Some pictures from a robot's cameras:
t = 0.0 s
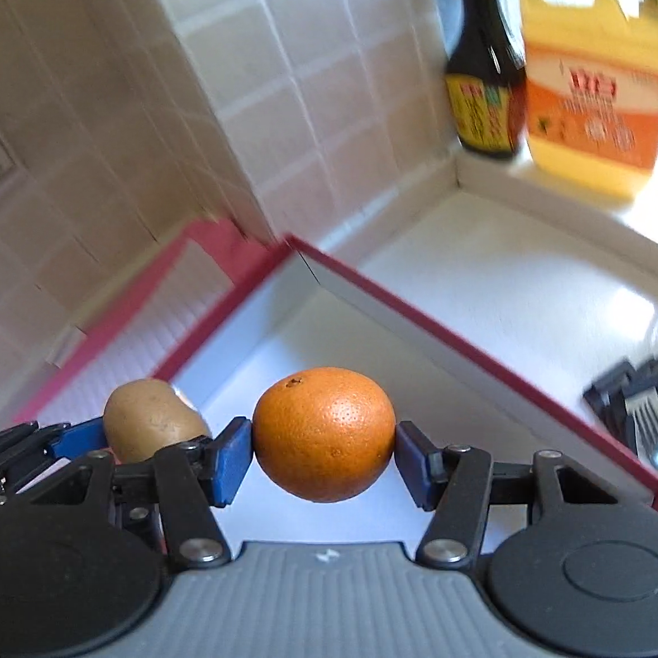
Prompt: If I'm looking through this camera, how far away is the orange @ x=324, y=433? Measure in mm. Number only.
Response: 121

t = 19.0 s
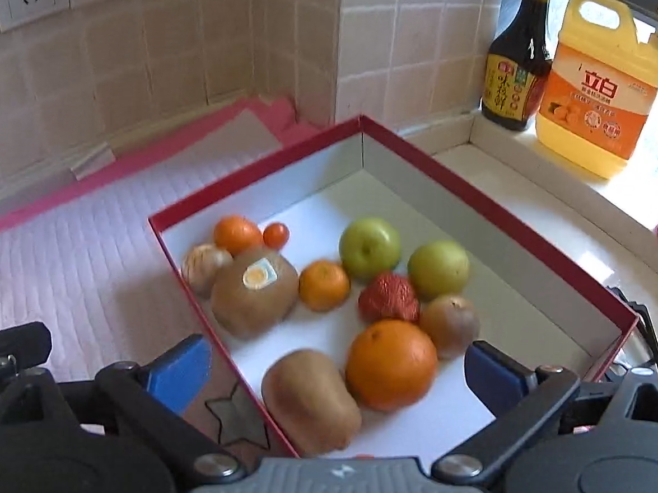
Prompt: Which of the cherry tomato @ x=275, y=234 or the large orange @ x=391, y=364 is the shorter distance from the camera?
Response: large orange

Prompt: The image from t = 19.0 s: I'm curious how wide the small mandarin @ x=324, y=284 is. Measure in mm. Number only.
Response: 39

